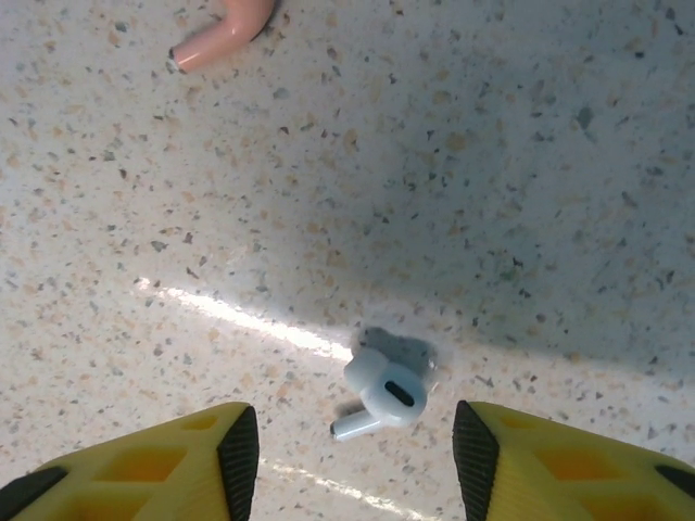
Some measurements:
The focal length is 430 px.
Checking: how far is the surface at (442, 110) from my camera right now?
Roughly 3.7 inches.
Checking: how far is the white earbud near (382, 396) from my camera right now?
Roughly 4.4 inches.
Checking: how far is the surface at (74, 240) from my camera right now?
Roughly 4.8 inches.
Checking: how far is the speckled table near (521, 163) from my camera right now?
Roughly 3.7 inches.
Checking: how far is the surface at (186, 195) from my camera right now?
Roughly 4.4 inches.
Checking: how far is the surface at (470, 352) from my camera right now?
Roughly 4.4 inches.
